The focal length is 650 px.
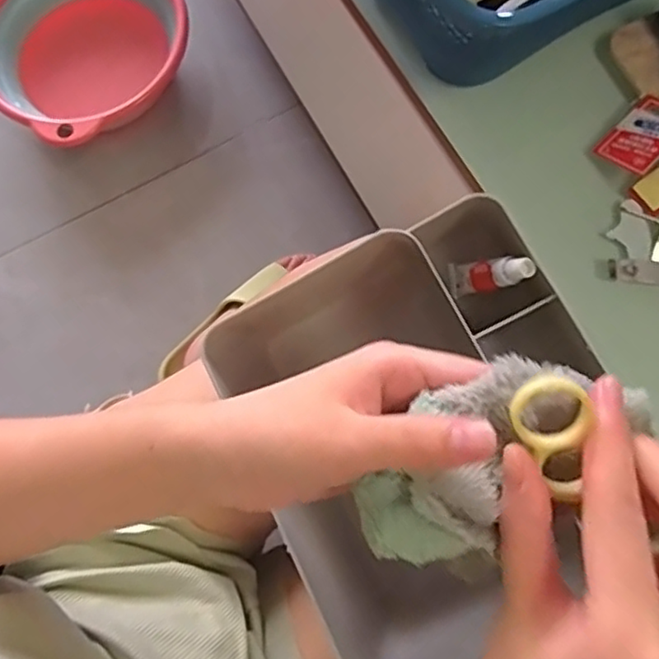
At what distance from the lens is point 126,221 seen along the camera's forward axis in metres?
0.837

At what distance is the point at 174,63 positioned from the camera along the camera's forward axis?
74.3 centimetres

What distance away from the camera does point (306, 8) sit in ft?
2.591

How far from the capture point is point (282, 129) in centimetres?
83.8

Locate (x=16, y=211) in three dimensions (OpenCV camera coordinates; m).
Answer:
(-0.418, -0.159, 0.830)

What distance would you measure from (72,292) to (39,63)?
33.4 cm

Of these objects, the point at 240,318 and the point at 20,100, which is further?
the point at 20,100

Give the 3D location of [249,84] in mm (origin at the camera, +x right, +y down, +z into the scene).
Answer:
(-113, -341, 858)

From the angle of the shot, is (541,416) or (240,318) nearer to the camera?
(541,416)

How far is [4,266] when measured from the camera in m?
0.819

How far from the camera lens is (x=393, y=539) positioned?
241mm

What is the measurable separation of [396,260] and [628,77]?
188 millimetres

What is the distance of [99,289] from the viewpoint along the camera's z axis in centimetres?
83.7

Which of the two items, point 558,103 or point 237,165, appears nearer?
point 558,103

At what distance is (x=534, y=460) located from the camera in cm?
22.6

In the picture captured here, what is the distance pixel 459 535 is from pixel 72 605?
266 mm

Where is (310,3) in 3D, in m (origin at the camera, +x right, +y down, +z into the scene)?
(-0.026, -0.420, 0.786)

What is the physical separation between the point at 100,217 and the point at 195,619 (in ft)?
1.881

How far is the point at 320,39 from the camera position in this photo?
2.608 ft

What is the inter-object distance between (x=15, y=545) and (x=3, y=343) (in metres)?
0.581

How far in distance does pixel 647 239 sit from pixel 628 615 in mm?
257

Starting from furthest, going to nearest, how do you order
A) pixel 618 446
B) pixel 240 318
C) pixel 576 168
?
pixel 576 168 > pixel 240 318 > pixel 618 446

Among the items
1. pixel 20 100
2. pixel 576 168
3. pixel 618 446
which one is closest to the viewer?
pixel 618 446
